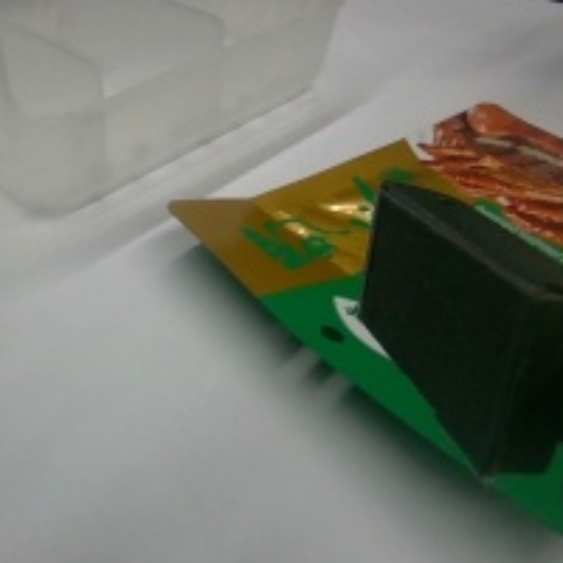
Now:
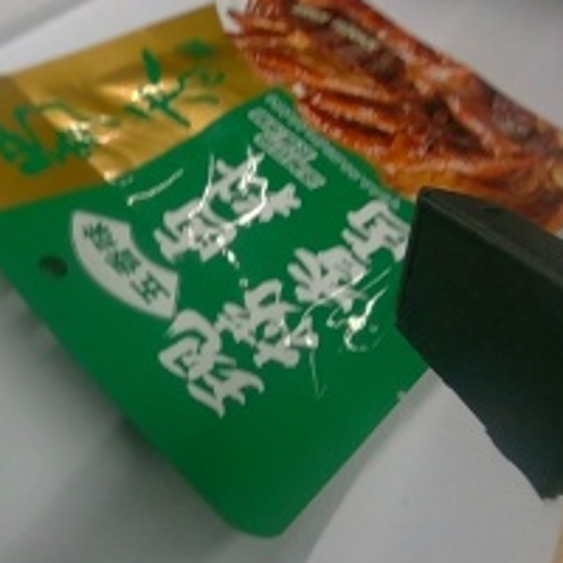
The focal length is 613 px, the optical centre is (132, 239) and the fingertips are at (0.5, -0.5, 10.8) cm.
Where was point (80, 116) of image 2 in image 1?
[314, 228]
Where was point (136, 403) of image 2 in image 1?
[427, 428]
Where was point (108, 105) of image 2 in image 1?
[335, 219]
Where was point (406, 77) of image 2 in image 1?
out of view
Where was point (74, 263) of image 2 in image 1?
[347, 332]
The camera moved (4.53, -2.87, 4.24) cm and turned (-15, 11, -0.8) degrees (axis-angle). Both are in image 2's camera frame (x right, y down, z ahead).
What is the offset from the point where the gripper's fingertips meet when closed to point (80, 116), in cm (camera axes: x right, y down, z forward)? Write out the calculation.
Same point in image 1: (314, 228)
Lens distortion: small
With the camera's turn undone = (314, 228) rotated by (15, -11, 0.8) degrees = (197, 68)
Parallax in x = 197 - 80 = 117 px
Pixels from centre = 197 - 132 = 65 px
Depth = (focal length × move right - pixels from centre × move ahead) / parallax = (613 × 4.53 - 65 × 4.24) / 117 = (2776.89 - 275.6) / 117 = 2501.29 / 117 = 21.4 cm
Right of the camera = (x - centre x) × depth / focal length = (80 - 132) × 21.4 / 613 = -1.8 cm
Down from the camera = (y - centre y) × depth / focal length = (116 - 239) × 21.4 / 613 = -4.3 cm
Offset = (right, down, depth) - fingertips = (-1.8, -4.3, 21.4) - (0.5, -0.5, 10.8) = (-2.3, -3.8, 10.6) cm
Between the fingers? no
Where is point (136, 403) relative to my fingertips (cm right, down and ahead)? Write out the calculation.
Same point in image 1: (427, 428)
Lens distortion: small
With the camera's turn undone = (427, 428) rotated by (15, -11, 0.8) degrees = (282, 258)
Parallax in x = 282 - 136 = 146 px
Pixels from centre = 282 - 132 = 150 px
Depth = (focal length × move right - pixels from centre × move ahead) / parallax = (613 × 4.53 - 150 × 4.24) / 146 = (2776.89 - 636) / 146 = 2140.89 / 146 = 14.7 cm
Right of the camera = (x - centre x) × depth / focal length = (136 - 132) × 14.7 / 613 = 0.1 cm
Down from the camera = (y - centre y) × depth / focal length = (403 - 239) × 14.7 / 613 = 3.9 cm
Offset = (right, down, depth) - fingertips = (0.1, 3.9, 14.7) - (0.5, -0.5, 10.8) = (-0.4, 4.4, 3.9) cm
Between the fingers? no
